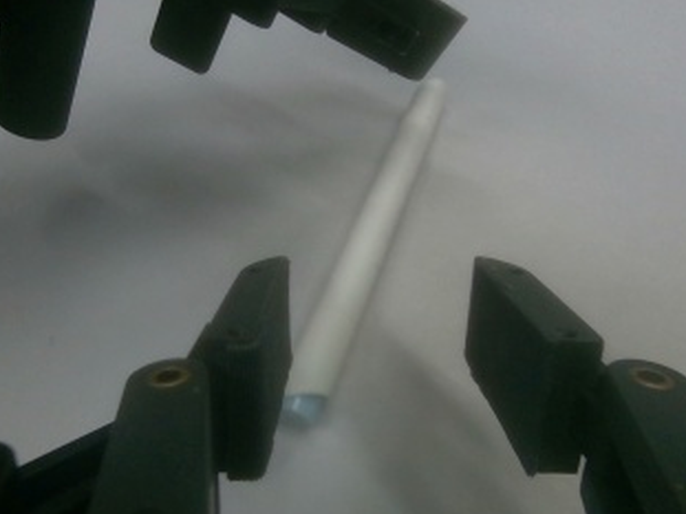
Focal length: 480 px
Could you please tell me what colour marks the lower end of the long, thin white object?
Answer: Pale blue
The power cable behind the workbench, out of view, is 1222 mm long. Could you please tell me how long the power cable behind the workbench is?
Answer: 1222 mm
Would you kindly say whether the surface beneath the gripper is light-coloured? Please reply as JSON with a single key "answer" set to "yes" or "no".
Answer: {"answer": "yes"}
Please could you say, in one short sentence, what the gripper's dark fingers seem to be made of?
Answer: They seem to be made of dark plastic.
